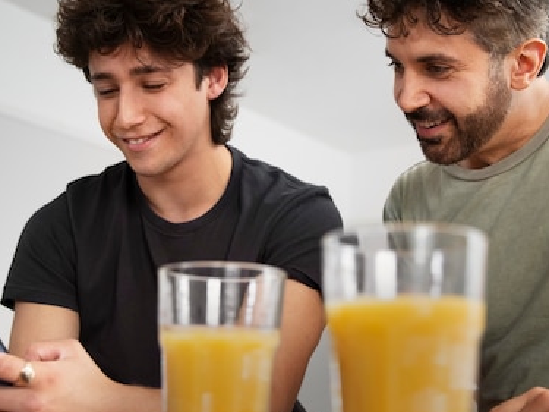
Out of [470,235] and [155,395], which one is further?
[155,395]

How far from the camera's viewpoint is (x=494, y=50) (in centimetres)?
174

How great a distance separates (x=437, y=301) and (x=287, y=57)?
4.68 meters

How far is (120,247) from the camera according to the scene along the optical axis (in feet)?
5.45

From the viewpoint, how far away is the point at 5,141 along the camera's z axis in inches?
176

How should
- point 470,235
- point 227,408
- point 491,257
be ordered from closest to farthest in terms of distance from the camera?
point 470,235, point 227,408, point 491,257

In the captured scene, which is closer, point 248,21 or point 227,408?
point 227,408

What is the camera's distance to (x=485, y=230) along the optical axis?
5.34 ft

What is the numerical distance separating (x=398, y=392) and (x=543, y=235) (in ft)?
3.83

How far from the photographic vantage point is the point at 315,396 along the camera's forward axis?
448cm

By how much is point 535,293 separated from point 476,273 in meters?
1.13

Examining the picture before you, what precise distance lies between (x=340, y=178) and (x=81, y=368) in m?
5.64

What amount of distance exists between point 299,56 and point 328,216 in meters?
3.52

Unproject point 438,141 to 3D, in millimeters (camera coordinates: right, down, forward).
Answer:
(308, -121, 1700)

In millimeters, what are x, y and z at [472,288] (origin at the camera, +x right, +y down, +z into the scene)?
(104, 43, 479)

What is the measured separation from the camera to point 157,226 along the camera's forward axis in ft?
5.46

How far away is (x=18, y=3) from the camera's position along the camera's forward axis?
455cm

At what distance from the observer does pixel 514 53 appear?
177 centimetres

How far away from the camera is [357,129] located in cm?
625

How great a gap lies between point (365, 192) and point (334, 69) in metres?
1.80

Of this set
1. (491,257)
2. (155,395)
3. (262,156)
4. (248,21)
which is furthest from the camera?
(262,156)

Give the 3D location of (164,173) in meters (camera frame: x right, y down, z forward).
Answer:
(-0.20, -0.06, 1.71)

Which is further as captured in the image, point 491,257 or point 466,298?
point 491,257
